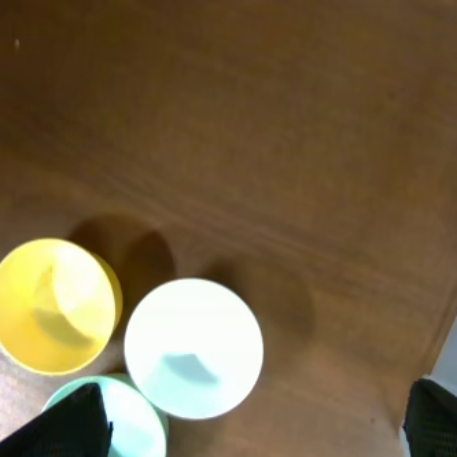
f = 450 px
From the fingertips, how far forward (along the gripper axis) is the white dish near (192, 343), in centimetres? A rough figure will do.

27 cm

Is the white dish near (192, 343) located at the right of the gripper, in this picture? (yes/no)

no

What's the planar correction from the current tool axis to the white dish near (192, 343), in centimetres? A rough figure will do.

left 7 cm and down 20 cm

